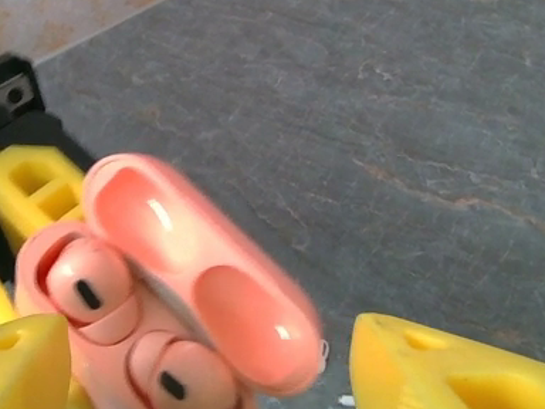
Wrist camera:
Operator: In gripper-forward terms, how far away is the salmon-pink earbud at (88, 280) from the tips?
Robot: 1.4 cm.
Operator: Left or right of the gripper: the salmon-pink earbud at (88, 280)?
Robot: Left.
